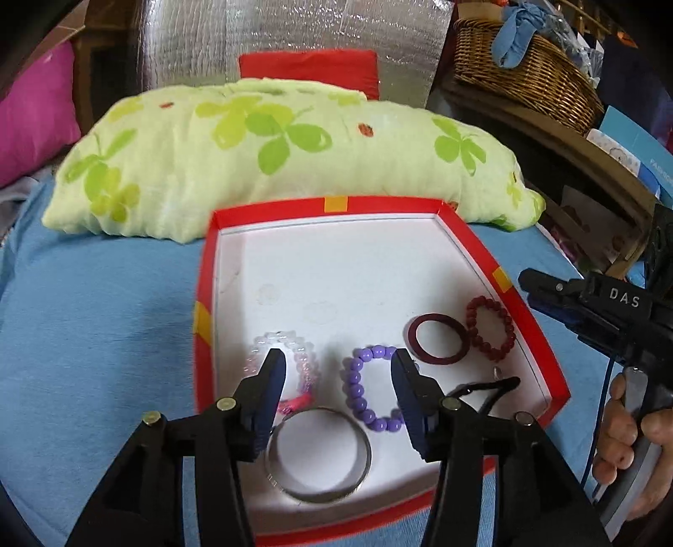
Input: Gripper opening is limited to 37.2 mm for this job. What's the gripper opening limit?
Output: 37.2 mm
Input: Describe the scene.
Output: A shallow box with a red rim sits on a blue cloth, holding several bracelets and bands. A long patterned pillow lies behind it, with a wicker basket on a shelf to the right. Black gripper jaws reach in from the bottom, and a hand holds another device at the right.
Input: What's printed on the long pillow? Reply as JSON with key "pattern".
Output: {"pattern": "green and yellow clover leaves with small red ladybugs"}
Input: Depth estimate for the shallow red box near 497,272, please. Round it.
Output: 9 inches, roughly.
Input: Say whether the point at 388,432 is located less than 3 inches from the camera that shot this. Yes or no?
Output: No.
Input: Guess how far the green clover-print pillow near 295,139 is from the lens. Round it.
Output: 9 inches from the camera.
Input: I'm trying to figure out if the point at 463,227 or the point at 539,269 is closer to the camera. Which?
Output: The point at 463,227 is closest.
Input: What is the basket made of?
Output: It seems to be made of woven wicker.
